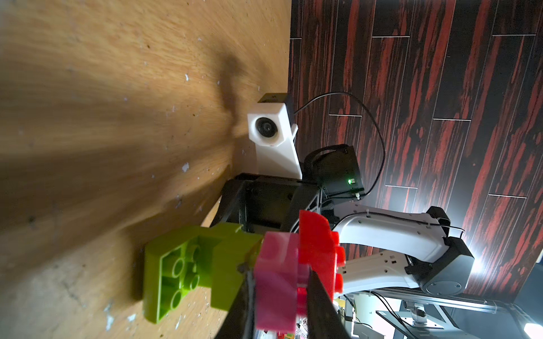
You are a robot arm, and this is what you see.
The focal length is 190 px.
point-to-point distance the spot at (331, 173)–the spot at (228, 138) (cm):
12.8
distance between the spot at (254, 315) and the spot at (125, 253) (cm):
6.9
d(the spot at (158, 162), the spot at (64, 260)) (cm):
5.4
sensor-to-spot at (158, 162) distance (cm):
11.0
